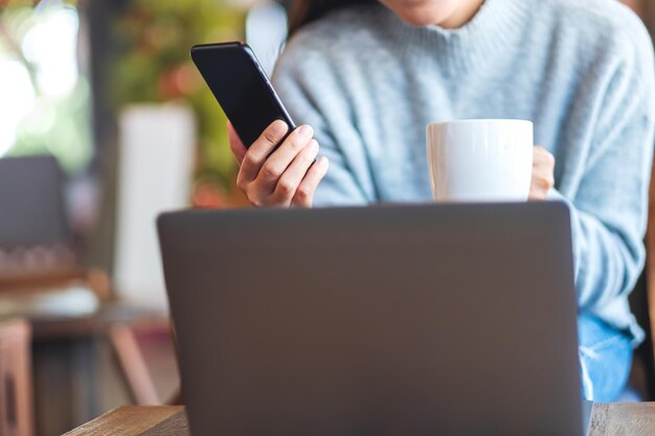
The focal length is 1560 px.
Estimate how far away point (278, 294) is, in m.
1.06
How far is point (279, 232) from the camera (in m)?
1.05
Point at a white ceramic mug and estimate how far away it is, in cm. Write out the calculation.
Position in the image: (480, 160)
Opposite edges: (429, 161), (532, 159)
Size in the image = √((532 − 429)² + (161 − 159)²) = 103 px
True size ≈ 8.4 cm
Depth = focal length × true size / size in the image = 1560 × 8.4 / 103 = 127.2 cm
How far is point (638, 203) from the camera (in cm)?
156.1
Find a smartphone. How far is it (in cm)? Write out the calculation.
Position in the image: (241, 88)
Opposite edges: (208, 44), (280, 142)
Size in the image = √((280 − 208)² + (142 − 44)²) = 122 px
True size ≈ 10.7 cm
Depth = focal length × true size / size in the image = 1560 × 10.7 / 122 = 136.8 cm
